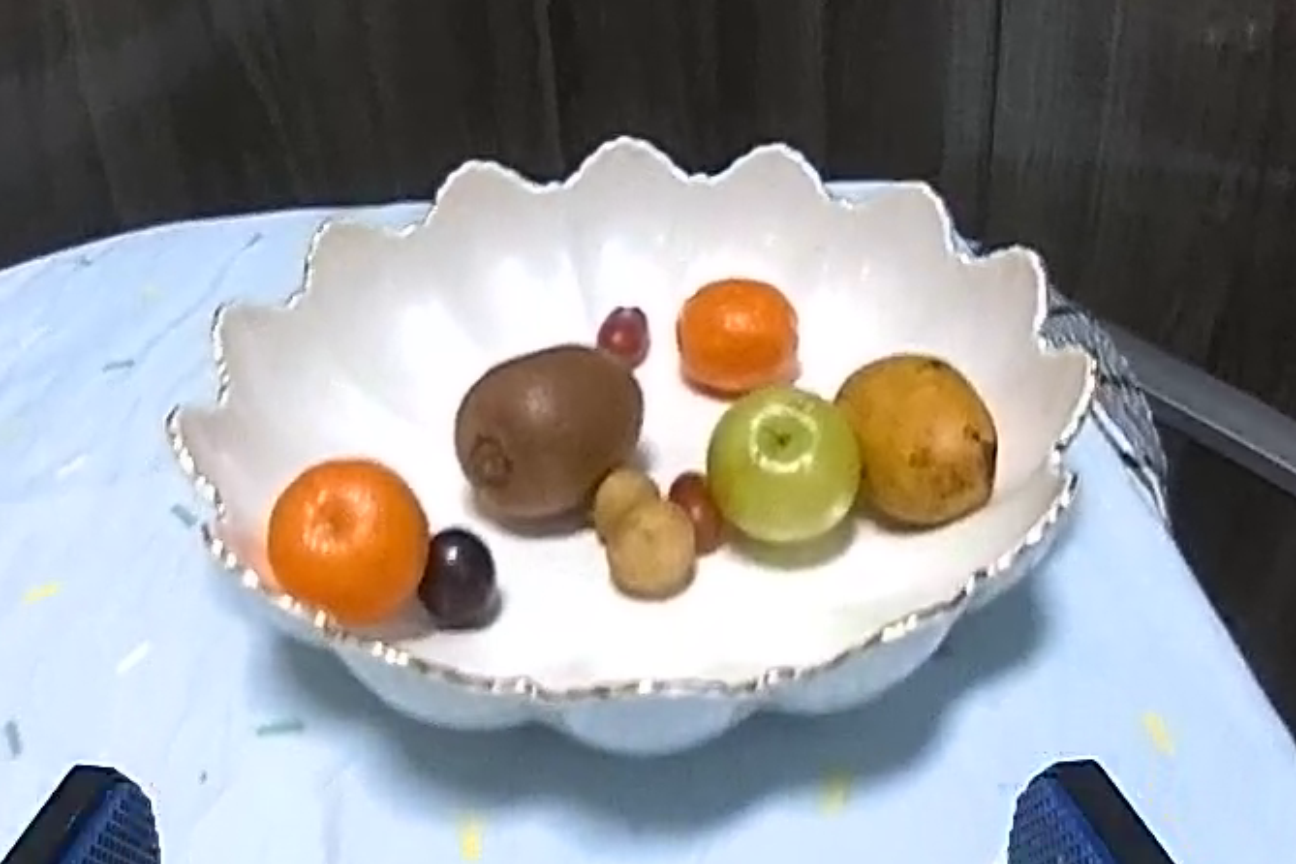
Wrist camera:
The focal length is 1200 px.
Q1. From the camera's view, which side of the kiwi should I push, right or left, to slide it toward the green apple?
A1. Left.

Q2. If the image is given a quarter turn clockwise, would the green apple end up above or below the kiwi?
A2. Below.

